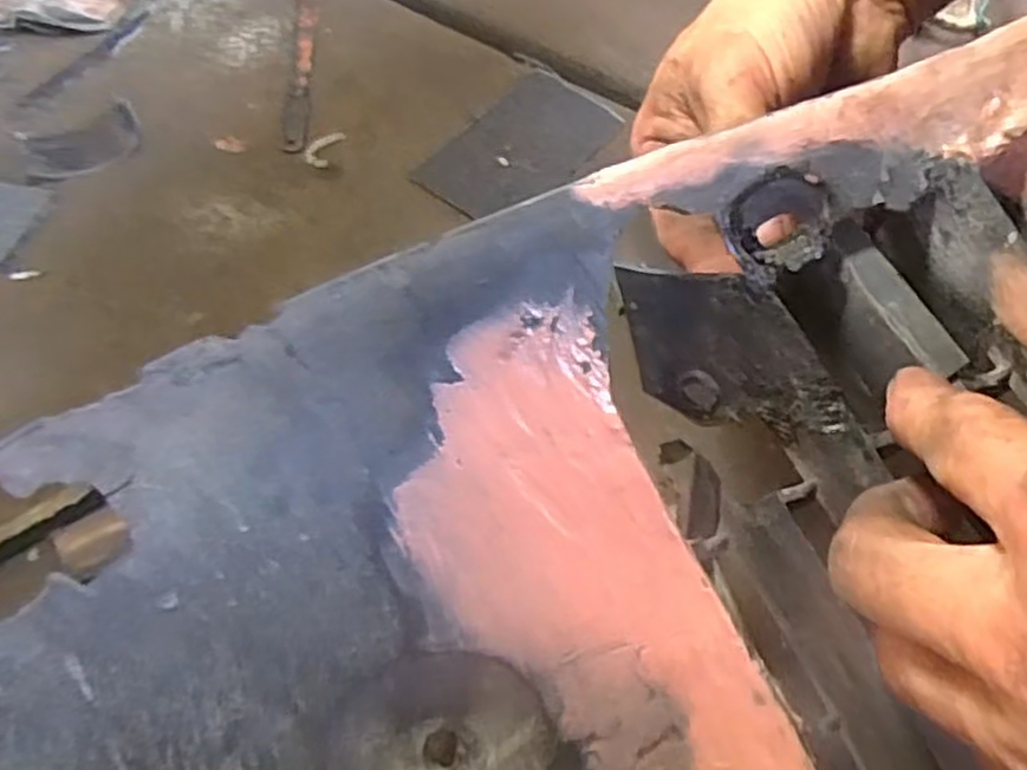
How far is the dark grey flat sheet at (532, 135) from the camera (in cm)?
48.6
